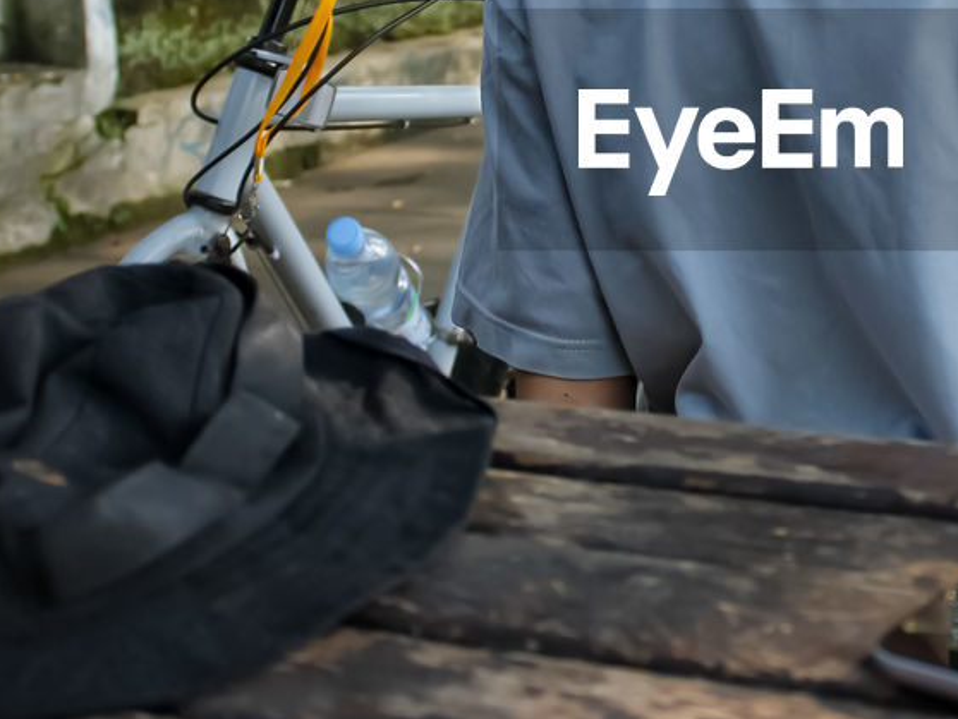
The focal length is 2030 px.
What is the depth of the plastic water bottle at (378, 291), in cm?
318.6
